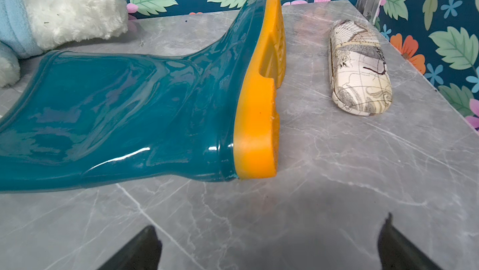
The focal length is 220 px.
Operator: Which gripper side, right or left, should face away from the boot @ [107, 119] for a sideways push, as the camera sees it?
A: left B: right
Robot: B
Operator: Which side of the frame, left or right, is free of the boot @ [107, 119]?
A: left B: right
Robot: B
